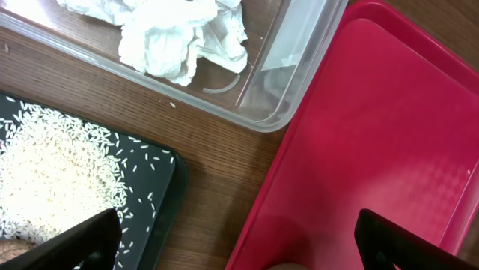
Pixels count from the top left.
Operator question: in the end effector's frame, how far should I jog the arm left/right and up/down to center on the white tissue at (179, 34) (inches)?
left by 1.7 and up by 2.4
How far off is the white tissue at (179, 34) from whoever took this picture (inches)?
7.1
